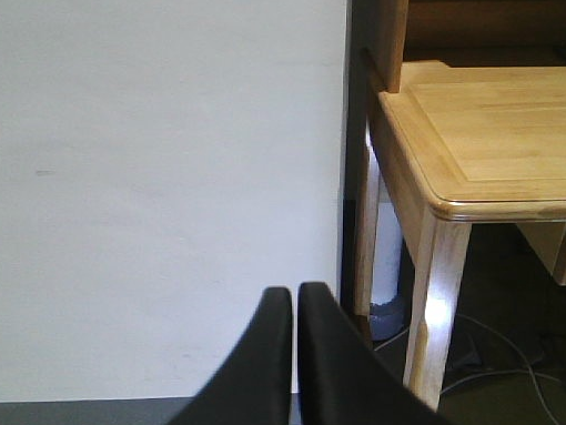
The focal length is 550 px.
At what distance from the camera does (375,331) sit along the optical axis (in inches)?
52.80

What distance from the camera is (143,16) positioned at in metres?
0.707

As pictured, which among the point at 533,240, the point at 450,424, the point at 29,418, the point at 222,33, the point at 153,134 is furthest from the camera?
the point at 29,418

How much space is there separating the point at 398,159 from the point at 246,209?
28.7 cm

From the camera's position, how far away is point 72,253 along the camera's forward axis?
2.981ft

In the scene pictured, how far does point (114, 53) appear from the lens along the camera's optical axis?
28.86 inches

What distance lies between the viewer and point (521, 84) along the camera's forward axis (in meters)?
0.788

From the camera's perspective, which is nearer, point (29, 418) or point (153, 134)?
point (153, 134)

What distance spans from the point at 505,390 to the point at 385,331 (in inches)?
11.29

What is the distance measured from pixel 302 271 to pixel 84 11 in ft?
1.693

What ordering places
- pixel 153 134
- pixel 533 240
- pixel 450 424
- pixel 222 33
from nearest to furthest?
pixel 450 424, pixel 533 240, pixel 222 33, pixel 153 134

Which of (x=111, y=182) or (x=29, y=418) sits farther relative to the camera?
(x=29, y=418)

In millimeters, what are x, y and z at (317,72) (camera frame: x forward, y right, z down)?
(750, 49, -193)

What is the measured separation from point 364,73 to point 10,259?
2.162ft

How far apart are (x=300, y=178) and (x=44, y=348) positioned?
1.885ft

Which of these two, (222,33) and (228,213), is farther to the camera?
(228,213)

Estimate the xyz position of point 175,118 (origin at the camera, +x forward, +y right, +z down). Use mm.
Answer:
(785, -153, -135)

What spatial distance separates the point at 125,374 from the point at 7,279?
0.283 m

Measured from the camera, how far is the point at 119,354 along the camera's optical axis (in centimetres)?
103.4

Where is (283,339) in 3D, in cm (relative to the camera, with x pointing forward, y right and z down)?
(9.4, 0.0, 2.1)

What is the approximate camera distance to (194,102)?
0.773 meters

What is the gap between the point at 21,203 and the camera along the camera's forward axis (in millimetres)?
857

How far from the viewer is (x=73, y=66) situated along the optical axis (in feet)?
2.430
